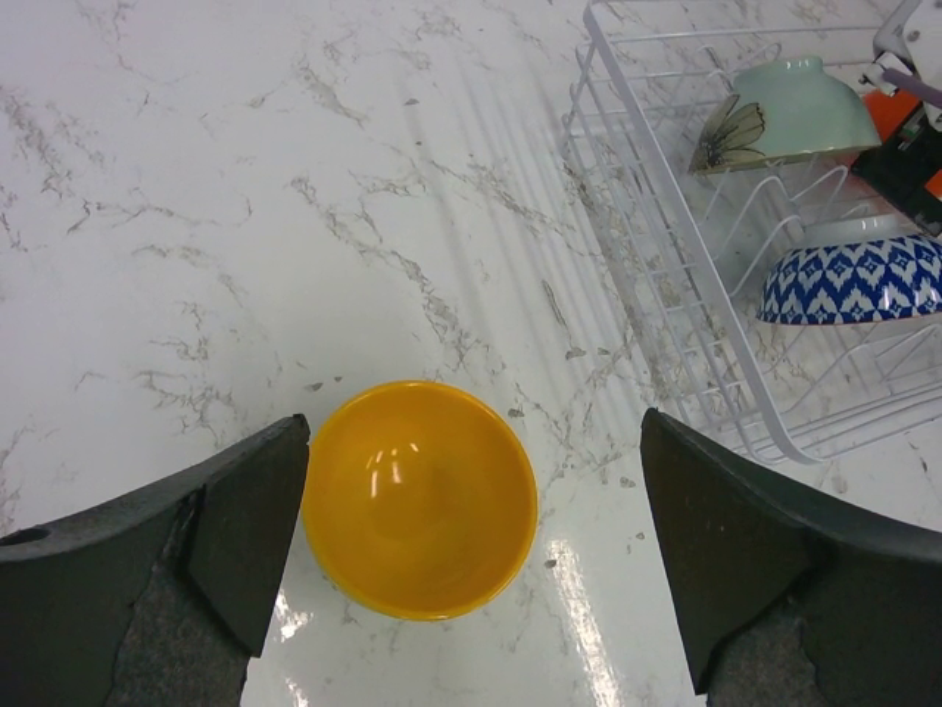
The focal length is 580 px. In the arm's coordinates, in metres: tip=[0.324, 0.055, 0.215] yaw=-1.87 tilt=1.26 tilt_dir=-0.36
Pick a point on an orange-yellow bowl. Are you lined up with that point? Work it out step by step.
Orange-yellow bowl: at (420, 501)
Going straight down, the gripper lands at: (418, 507)
Gap right in the picture ≈ 0.001 m
Gap up in the picture ≈ 0.003 m
Picture right, in the arm's axes = (cos(yaw), sin(yaw)) = (cos(-1.87), sin(-1.87)) = (-0.295, -0.956)
Picture up, in the arm's axes = (-sin(yaw), cos(yaw)) = (0.956, -0.295)
Move = gap right × picture right + gap up × picture up = 0.001 × (-0.295, -0.956) + 0.003 × (0.956, -0.295) = (0.003, -0.002) m
Target = tip + move = (0.324, 0.055) + (0.003, -0.002) = (0.327, 0.053) m
Distance to move = √(0.003² + (-0.002)²) = 0.004 m
Lined up (within 0.02 m)? 0.004 < 0.02, so yes
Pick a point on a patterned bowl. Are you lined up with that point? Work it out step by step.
Patterned bowl: at (888, 279)
Going straight down, the gripper lands at: (418, 507)
Gap right in the picture ≈ 0.250 m
Gap up in the picture ≈ 0.119 m
Picture right, in the arm's axes = (cos(yaw), sin(yaw)) = (cos(-1.87), sin(-1.87)) = (-0.295, -0.956)
Picture up, in the arm's axes = (-sin(yaw), cos(yaw)) = (0.956, -0.295)
Move = gap right × picture right + gap up × picture up = 0.250 × (-0.295, -0.956) + 0.119 × (0.956, -0.295) = (0.040, -0.274) m
Target = tip + move = (0.324, 0.055) + (0.040, -0.274) = (0.364, -0.219) m
Distance to move = √(0.040² + (-0.274)²) = 0.277 m
Lined up (within 0.02 m)? 0.277 ≥ 0.02, so no
